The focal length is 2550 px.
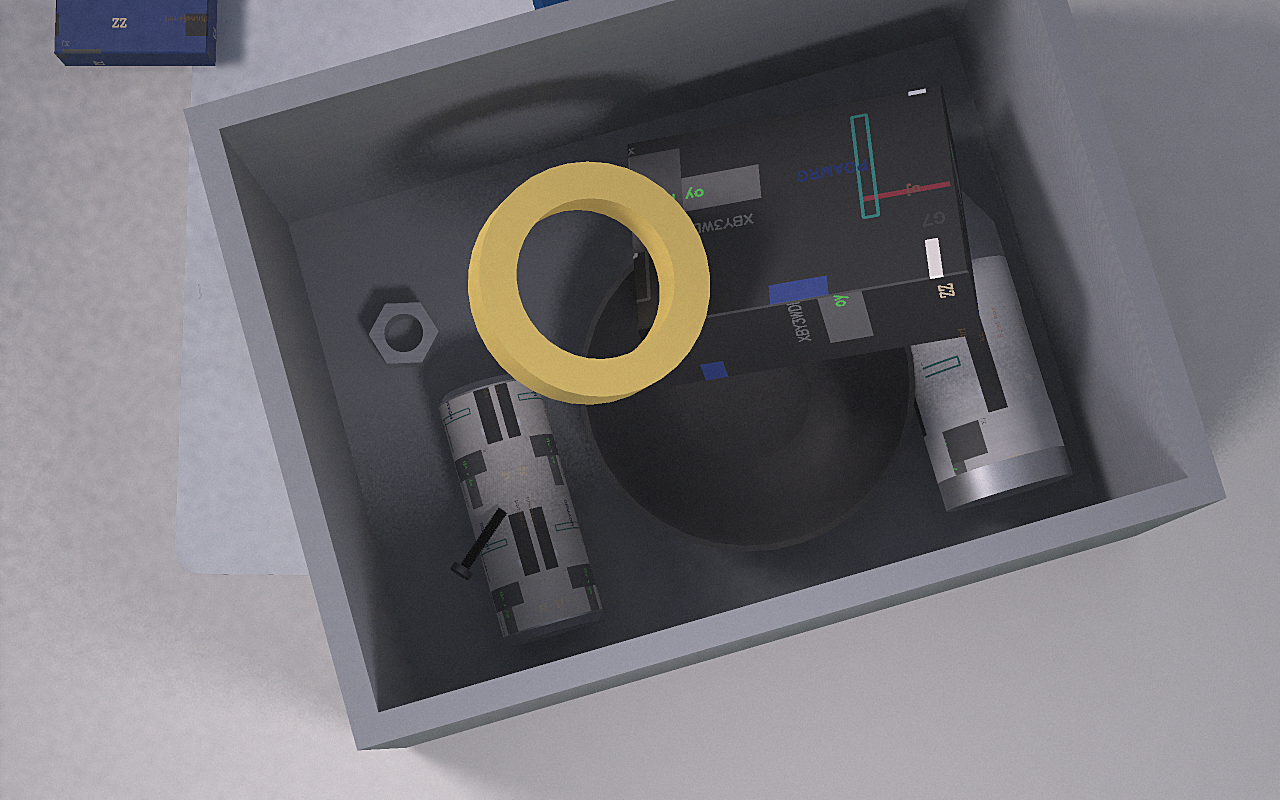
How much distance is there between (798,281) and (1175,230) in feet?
0.875

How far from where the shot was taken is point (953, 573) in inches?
44.46

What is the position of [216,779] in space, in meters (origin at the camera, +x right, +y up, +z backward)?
(-0.222, -0.199, -1.339)

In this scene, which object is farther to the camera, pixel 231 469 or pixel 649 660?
pixel 231 469

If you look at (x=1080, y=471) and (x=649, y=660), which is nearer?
(x=649, y=660)

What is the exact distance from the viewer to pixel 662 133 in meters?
1.378

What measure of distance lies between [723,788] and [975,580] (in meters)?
0.172

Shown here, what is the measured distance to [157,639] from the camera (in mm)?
1349

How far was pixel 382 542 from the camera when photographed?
1351 millimetres

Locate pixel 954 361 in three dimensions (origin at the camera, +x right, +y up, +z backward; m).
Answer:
(0.159, 0.020, -1.294)

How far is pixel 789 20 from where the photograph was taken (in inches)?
49.48

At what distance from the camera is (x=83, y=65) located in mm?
1387

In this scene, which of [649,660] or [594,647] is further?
[594,647]

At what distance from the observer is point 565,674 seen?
1.125 meters

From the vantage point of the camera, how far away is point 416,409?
1.360 metres

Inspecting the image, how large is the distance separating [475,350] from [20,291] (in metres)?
0.247

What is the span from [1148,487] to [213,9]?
560 mm
